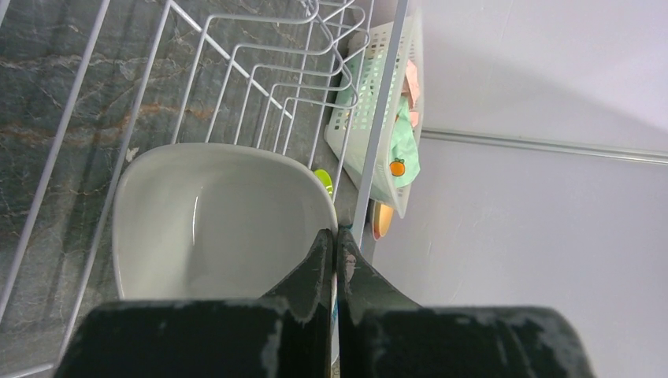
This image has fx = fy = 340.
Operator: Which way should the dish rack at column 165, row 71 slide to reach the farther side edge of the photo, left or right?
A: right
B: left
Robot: A
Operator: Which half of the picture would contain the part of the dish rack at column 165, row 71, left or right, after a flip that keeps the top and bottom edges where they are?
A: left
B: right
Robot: B
